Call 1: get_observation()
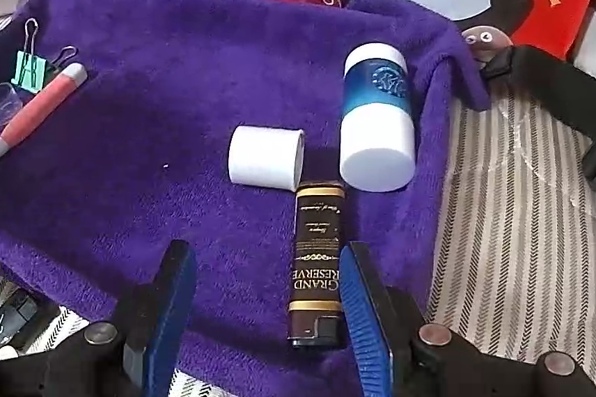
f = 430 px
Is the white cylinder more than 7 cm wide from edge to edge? no
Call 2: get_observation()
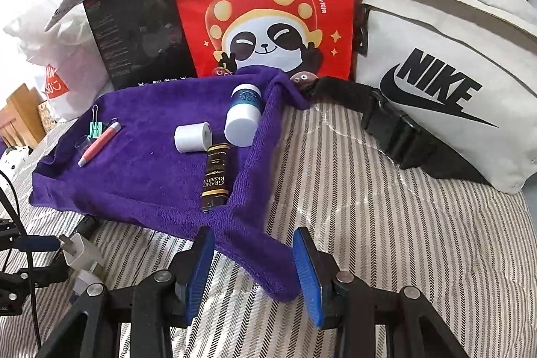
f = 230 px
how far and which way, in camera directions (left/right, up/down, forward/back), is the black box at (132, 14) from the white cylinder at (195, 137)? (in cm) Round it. 14 cm to the left, 22 cm up and 5 cm forward
